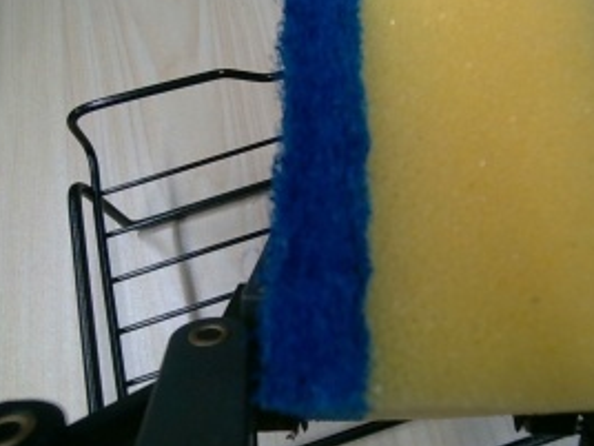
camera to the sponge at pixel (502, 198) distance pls 0.061 m
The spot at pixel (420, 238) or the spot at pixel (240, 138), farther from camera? the spot at pixel (240, 138)
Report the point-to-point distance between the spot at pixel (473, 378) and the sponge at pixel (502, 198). 0.023 m
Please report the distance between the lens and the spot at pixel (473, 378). 0.056 m
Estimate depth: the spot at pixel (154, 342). 0.197 m
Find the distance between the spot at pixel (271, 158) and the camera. 0.216 m
